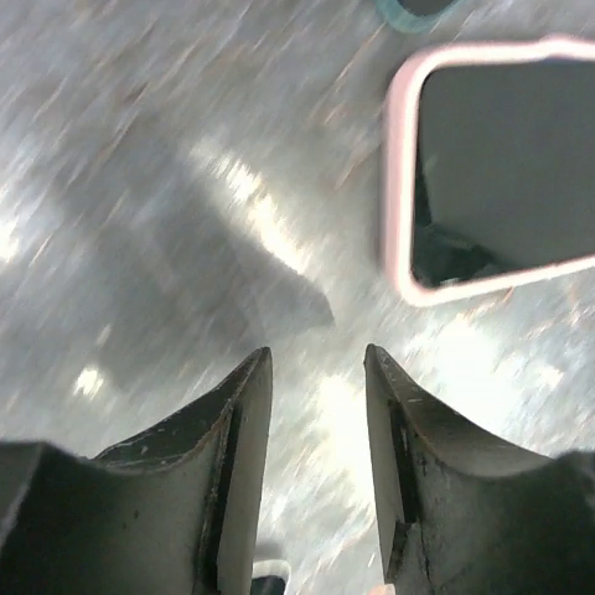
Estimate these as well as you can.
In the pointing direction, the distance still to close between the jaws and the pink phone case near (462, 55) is 55 mm.
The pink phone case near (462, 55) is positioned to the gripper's right.
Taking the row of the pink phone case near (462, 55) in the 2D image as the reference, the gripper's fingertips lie below it.
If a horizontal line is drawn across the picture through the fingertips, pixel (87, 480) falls below it.
